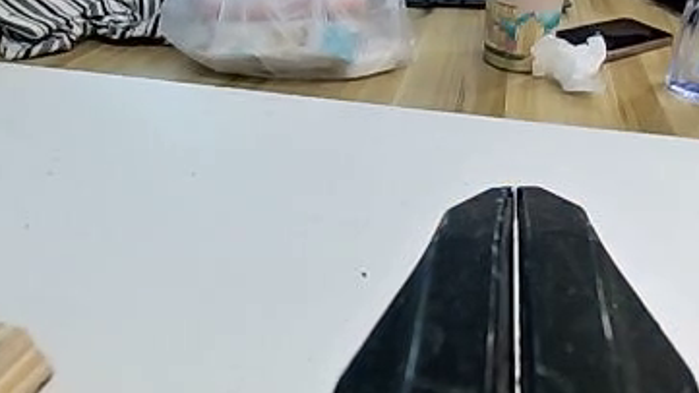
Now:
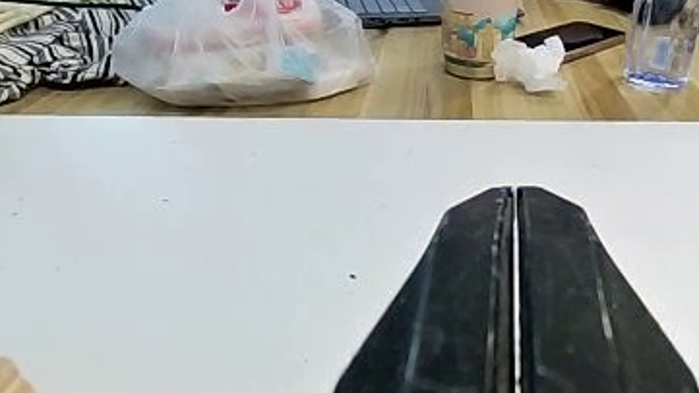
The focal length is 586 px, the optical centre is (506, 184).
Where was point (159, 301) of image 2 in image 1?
[176, 278]
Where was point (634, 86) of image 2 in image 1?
[674, 94]
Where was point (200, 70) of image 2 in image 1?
[242, 40]
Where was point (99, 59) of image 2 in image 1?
[149, 17]
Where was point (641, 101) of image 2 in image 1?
[680, 112]
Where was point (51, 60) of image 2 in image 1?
[103, 15]
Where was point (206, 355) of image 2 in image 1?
[213, 340]
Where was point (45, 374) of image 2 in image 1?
[61, 341]
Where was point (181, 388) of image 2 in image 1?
[185, 371]
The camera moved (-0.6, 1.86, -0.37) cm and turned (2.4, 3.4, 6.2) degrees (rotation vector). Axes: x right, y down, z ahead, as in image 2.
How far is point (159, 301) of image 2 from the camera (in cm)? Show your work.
Match in image 1: (176, 278)
Lens distortion: small
Without the rotation = (176, 278) rotated by (-2.4, -3.4, -6.2) degrees = (140, 346)
Parallax in y = 346 − 301 = 45 px
Pixels from centre = 346 − 184 = 162 px
Depth = (focal length × move down − pixels from centre × move ahead) ÷ parallax = (586 × 1.86 − 162 × (-0.37)) ÷ 45 = (1089.96 − (-59.94)) ÷ 45 = 1149.9 ÷ 45 = 25.6 cm
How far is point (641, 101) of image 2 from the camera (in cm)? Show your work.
Match in image 1: (680, 112)
Lens distortion: small
Without the rotation = (680, 112) rotated by (-2.4, -3.4, -6.2) degrees = (635, 122)
Parallax in y = 122 − 101 = 21 px
Pixels from centre = 122 − 184 = -62 px
Depth = (focal length × move down − pixels from centre × move ahead) ÷ parallax = (586 × 1.86 − (-62) × (-0.37)) ÷ 21 = (1089.96 − 22.94) ÷ 21 = 1067.02 ÷ 21 = 50.8 cm
